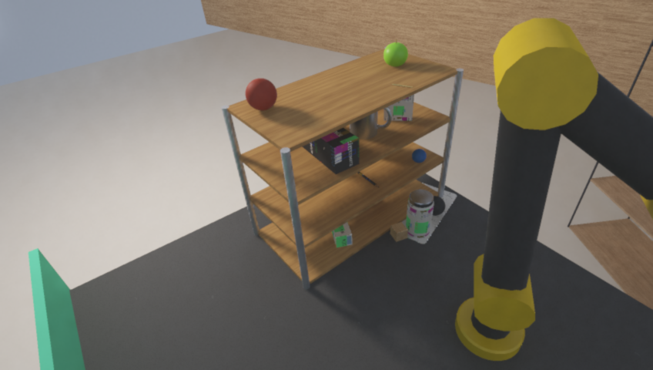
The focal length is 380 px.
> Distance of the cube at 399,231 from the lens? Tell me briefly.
Estimated at 1011mm.
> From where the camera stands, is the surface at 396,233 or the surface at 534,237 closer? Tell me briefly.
Going with the surface at 534,237.
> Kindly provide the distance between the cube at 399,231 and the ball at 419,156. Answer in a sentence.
They're about 216mm apart.
